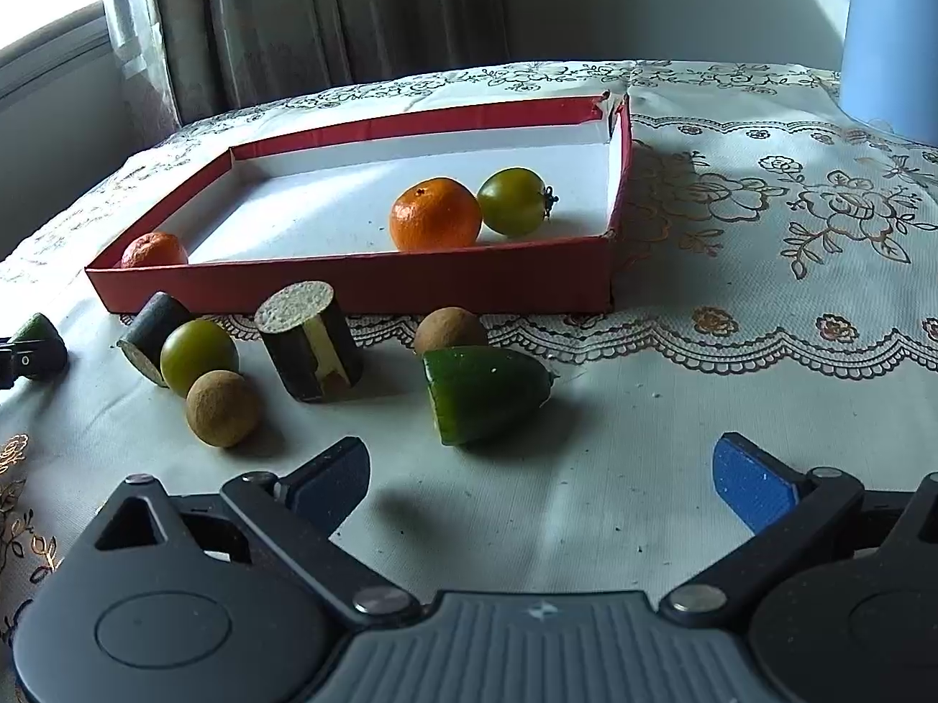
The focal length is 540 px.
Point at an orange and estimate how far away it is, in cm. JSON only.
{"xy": [431, 216], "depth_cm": 23.4}
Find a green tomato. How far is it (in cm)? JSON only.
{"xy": [516, 199], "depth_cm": 25.2}
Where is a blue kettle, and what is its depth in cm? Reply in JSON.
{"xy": [923, 76], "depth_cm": 32.8}
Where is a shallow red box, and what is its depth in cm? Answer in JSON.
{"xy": [276, 212], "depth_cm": 33.4}
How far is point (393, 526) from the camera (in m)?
0.146
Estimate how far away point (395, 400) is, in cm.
18.9
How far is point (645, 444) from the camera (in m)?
0.163
